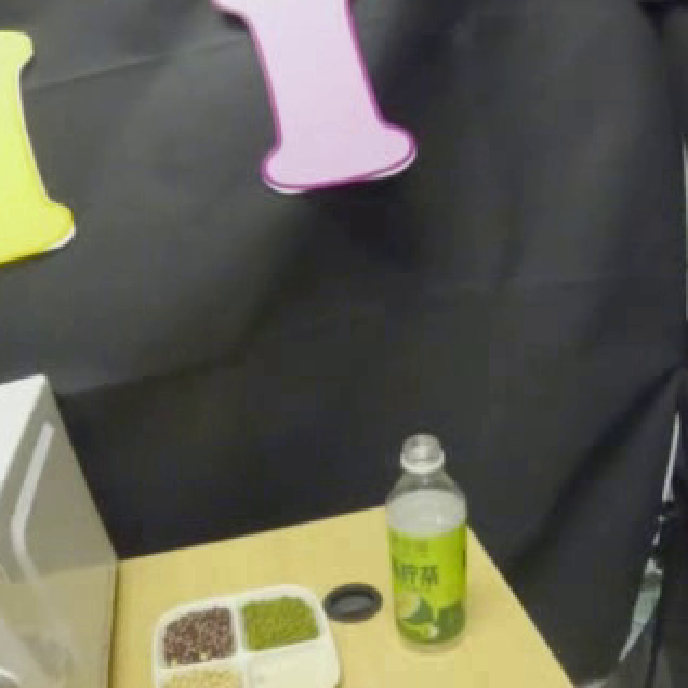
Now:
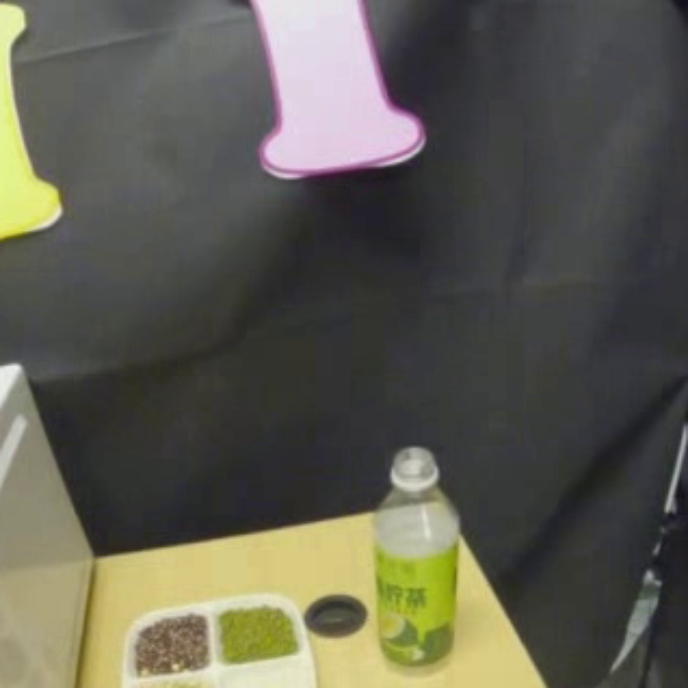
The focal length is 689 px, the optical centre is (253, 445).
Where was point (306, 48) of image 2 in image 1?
[301, 69]
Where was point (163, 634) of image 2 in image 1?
[189, 627]
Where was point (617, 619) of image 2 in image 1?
[622, 607]
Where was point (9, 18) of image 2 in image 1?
[17, 45]
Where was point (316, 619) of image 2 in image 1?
[335, 607]
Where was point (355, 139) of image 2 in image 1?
[351, 154]
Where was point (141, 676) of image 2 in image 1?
[171, 666]
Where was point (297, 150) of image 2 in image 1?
[297, 166]
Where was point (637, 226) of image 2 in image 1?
[620, 225]
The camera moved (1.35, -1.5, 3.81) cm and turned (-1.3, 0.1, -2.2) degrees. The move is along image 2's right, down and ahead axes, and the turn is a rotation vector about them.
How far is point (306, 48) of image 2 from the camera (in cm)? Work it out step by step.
In image 1: (301, 69)
Lens distortion: too large to triangulate
Estimated depth ≈ 59.3 cm
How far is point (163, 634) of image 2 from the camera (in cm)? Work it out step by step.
In image 1: (189, 627)
Lens distortion: too large to triangulate
Estimated depth ≈ 58.8 cm
